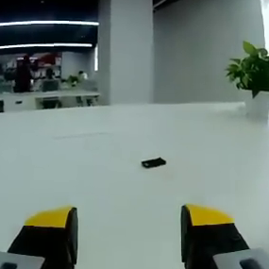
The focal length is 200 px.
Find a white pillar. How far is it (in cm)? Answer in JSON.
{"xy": [124, 40], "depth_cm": 280.6}
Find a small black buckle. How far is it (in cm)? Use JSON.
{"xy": [153, 162], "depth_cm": 32.2}
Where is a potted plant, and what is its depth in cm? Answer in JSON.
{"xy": [261, 74], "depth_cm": 71.8}
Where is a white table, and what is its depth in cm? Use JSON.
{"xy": [94, 160], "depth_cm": 32.6}
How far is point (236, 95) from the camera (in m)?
2.264
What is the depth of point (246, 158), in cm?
32.3
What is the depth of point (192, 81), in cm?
300.2
